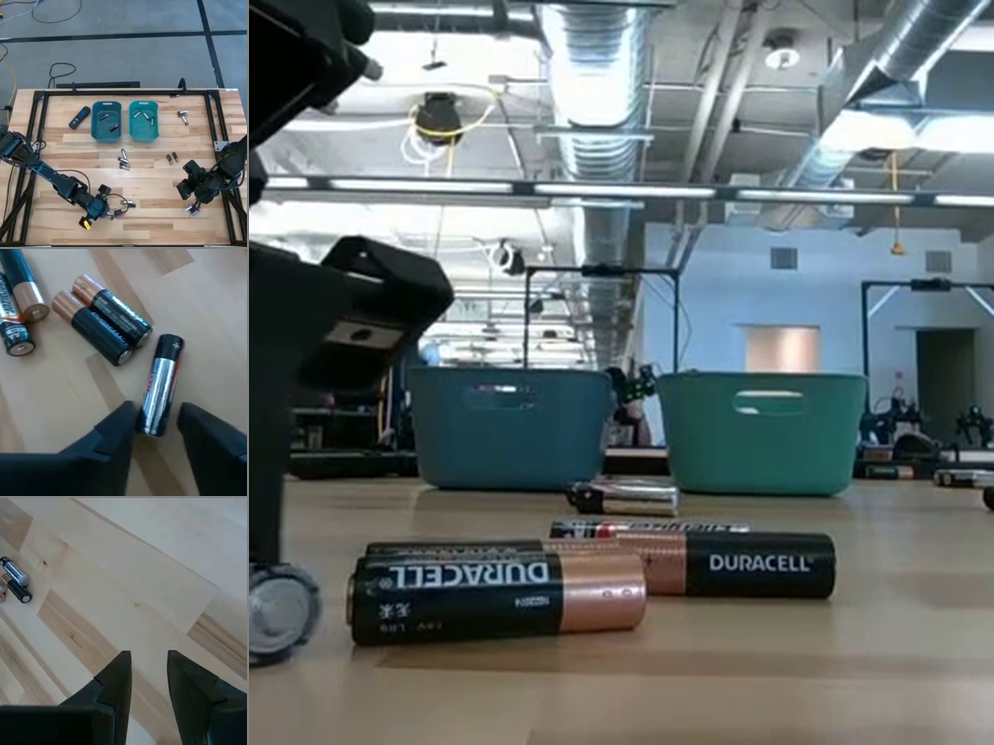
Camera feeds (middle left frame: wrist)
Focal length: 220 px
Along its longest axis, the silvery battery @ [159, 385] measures 4.4 centimetres.
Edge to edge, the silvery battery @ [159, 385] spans 1.1 centimetres.
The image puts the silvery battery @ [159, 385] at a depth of 9.3 centimetres.
